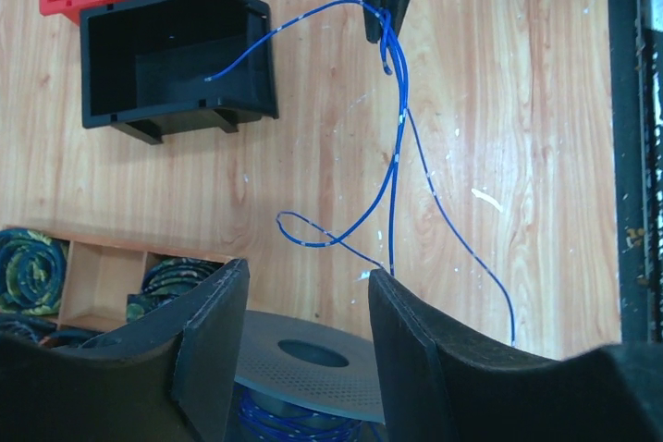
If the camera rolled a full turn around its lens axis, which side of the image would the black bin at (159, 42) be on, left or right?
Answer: Left
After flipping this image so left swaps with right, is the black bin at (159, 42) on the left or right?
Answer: Right
